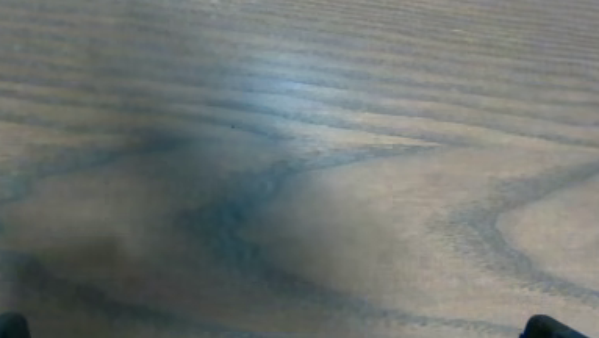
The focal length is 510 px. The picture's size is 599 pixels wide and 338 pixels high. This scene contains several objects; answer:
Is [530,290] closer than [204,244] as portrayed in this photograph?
No

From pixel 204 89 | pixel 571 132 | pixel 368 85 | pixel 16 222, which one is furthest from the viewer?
pixel 571 132

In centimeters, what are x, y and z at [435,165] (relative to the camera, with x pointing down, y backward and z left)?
(-0.2, -22.1, -5.8)

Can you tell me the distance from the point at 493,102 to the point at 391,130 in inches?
2.23

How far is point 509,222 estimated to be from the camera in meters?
0.222

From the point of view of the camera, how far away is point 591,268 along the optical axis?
0.743 feet

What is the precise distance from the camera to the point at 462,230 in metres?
0.214

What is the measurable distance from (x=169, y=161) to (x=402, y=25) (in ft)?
0.418

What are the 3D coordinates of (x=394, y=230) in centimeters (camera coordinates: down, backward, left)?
(2.5, -20.6, -3.8)

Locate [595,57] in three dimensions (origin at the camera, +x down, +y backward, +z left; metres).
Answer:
(-0.058, -0.270, -0.153)

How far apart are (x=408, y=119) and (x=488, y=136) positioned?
0.039 m

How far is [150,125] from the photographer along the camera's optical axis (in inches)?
7.49

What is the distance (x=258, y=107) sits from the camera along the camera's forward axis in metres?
0.205

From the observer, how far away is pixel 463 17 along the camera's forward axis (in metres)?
0.252

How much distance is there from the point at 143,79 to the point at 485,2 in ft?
0.574

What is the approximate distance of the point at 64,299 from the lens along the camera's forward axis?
6.44 inches

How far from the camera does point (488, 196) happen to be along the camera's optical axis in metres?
0.223

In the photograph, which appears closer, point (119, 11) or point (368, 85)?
point (119, 11)

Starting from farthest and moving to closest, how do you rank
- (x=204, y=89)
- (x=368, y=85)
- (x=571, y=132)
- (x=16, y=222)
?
1. (x=571, y=132)
2. (x=368, y=85)
3. (x=204, y=89)
4. (x=16, y=222)

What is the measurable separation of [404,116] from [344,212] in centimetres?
5.3

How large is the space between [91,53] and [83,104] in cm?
2.2

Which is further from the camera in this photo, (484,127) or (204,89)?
(484,127)

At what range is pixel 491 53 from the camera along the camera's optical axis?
9.84 inches
